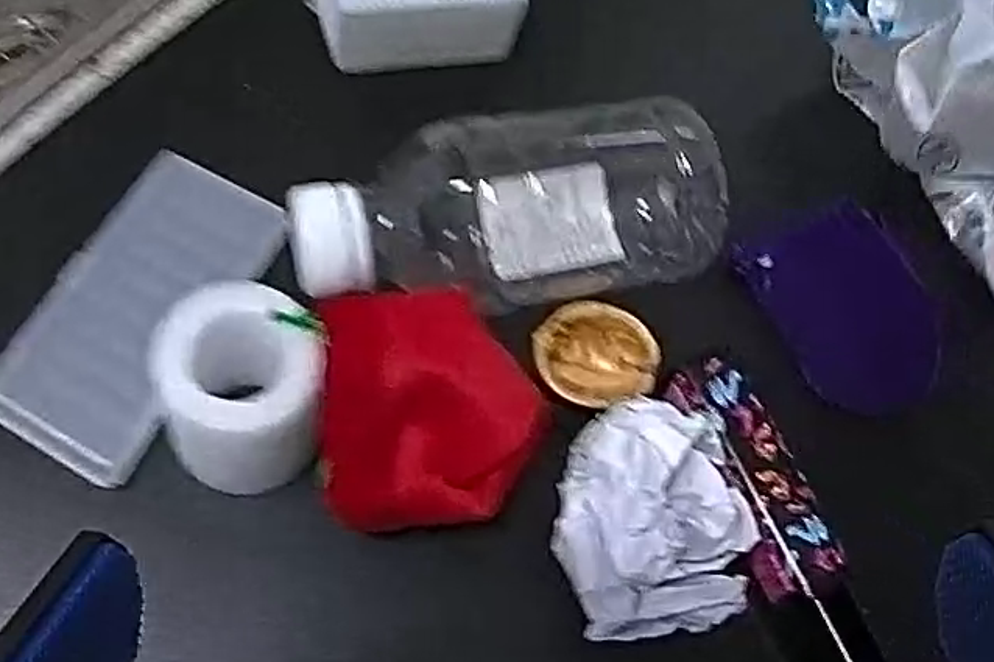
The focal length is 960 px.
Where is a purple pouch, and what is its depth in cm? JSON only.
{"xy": [843, 295], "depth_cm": 32.0}
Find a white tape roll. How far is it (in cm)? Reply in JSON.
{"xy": [239, 393], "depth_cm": 24.5}
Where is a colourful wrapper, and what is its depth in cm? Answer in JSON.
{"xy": [793, 547], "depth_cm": 25.5}
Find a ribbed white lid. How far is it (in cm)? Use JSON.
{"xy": [131, 335], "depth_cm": 26.7}
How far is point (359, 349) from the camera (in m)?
0.232
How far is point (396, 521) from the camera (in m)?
0.241
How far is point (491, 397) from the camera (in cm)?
24.0
